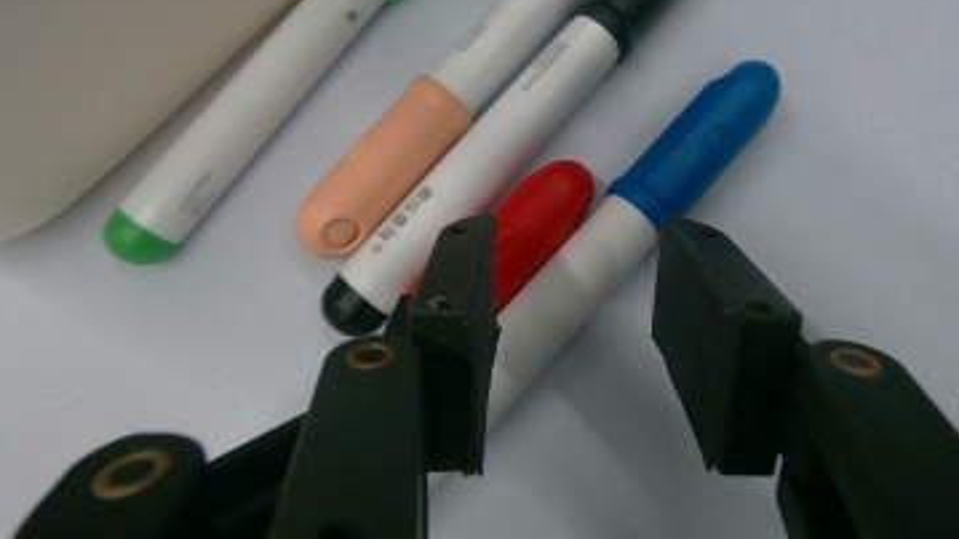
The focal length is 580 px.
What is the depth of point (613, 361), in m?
0.129
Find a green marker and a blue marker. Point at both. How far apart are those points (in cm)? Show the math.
Green marker: pixel (207, 172), depth ≈ 13.6 cm
Blue marker: pixel (706, 134), depth ≈ 12.8 cm
Difference in the image plane ≈ 11.5 cm
Depth difference = 13.6 - 12.8 = 0.8 cm
Straight-line distance = √(difference in the image plane² + depth difference²) = √(11.5² + 0.8²) = 11.5 cm
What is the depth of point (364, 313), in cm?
12.5
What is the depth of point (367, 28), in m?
0.155
